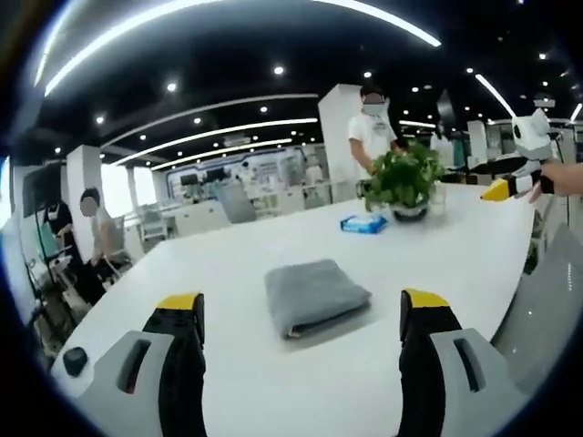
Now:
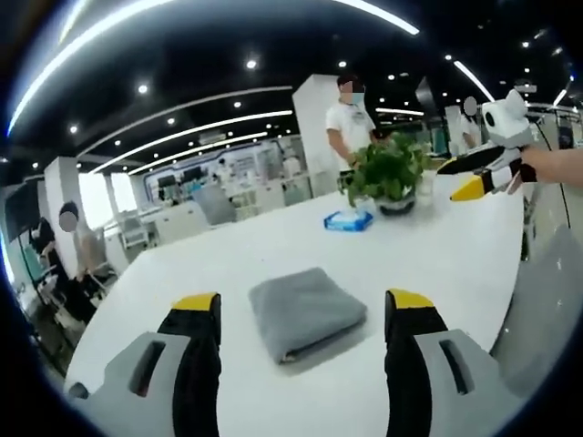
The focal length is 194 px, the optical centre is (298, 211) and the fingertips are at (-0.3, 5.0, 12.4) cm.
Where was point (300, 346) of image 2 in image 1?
[306, 322]
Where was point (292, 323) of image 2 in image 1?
[301, 303]
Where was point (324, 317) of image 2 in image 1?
[331, 299]
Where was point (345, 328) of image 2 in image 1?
[350, 310]
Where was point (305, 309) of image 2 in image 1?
[314, 291]
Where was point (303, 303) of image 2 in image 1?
[313, 287]
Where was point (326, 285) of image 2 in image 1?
[336, 273]
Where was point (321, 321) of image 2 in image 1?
[327, 303]
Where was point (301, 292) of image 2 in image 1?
[311, 278]
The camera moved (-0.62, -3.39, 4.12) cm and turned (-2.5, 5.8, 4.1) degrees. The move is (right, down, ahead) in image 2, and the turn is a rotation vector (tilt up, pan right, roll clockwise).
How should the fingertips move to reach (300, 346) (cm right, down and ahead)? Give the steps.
Same point in image 1: (306, 322)
Lens distortion: too large to triangulate
Depth by eye ≈ 22.6 cm
Right of the camera ≈ 0.2 cm
Down from the camera ≈ 19.0 cm
Offset = (right, down, depth) − fingertips = (0.2, 19.0, 22.6) − (-0.3, 5.0, 12.4) = (0.5, 14.0, 10.2) cm
Between the fingers? no
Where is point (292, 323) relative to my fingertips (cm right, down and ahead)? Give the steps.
Same point in image 1: (301, 303)
Lens distortion: too large to triangulate
Depth by eye ≈ 26.7 cm
Right of the camera ≈ -1.0 cm
Down from the camera ≈ 17.5 cm
Offset = (right, down, depth) − fingertips = (-1.0, 17.5, 26.7) − (-0.3, 5.0, 12.4) = (-0.7, 12.5, 14.3) cm
Between the fingers? no
